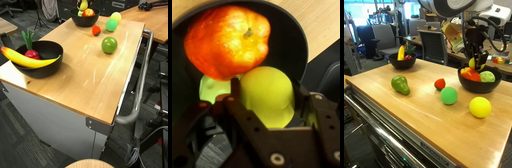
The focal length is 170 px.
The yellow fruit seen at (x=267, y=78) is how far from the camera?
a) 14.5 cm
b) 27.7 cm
a
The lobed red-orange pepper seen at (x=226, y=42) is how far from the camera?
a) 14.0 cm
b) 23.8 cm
a
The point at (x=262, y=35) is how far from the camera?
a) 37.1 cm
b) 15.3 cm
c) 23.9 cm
b
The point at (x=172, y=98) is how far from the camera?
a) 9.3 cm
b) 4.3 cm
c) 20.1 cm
c
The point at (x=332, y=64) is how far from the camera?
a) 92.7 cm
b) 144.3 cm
a
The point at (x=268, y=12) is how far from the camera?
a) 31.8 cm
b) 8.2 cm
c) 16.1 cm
c
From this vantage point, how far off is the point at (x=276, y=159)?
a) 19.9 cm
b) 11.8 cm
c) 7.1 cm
c
